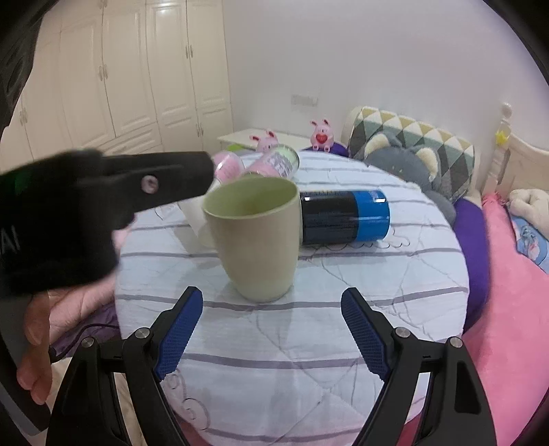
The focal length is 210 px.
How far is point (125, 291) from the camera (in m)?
0.210
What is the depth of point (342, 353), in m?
0.150
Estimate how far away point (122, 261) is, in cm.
24.8
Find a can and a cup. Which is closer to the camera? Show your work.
Can: at (336, 217), depth ~ 22.1 cm
Cup: at (269, 228), depth ~ 14.2 cm
Depths: 14.2 < 22.1
Closer to the camera: cup
